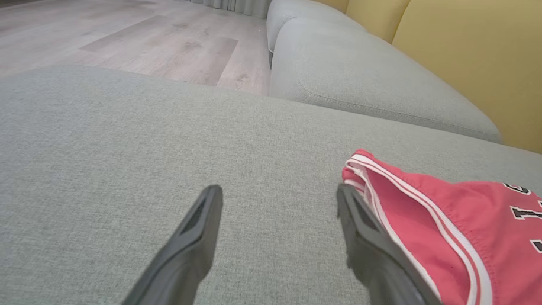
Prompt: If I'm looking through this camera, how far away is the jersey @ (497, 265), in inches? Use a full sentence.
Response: Relative to the camera, the jersey @ (497, 265) sits at a depth of 7.4 in.

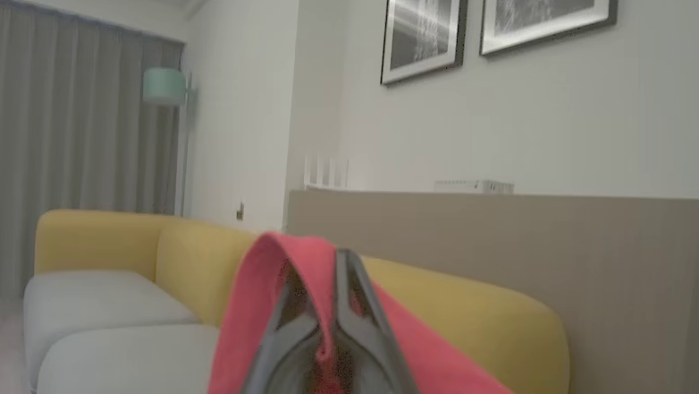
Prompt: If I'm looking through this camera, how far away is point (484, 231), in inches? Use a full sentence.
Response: Relative to the camera, point (484, 231) sits at a depth of 44.1 in.

